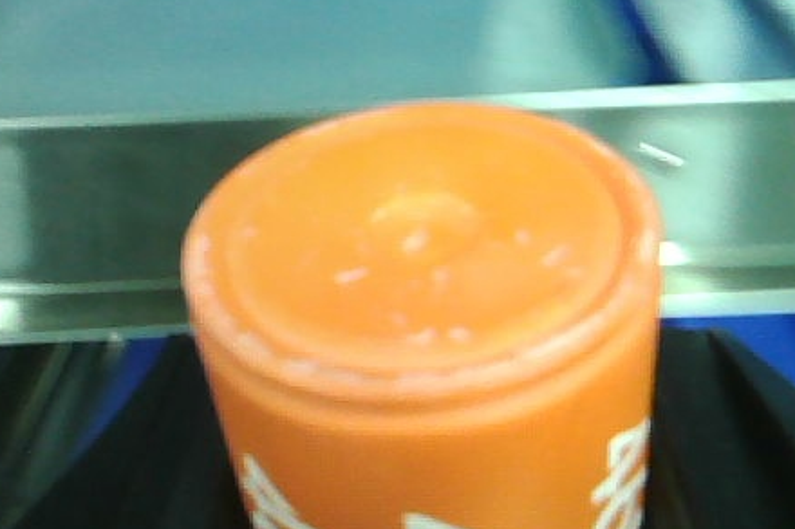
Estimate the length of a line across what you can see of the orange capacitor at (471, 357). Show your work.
Actual size ≈ 4.2 cm
Endpoints: (201, 357), (656, 357)
Size in pixels = 656 - 201 = 455 px
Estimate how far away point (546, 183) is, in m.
0.090
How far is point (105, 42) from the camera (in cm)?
42.4
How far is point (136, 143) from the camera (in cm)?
30.2
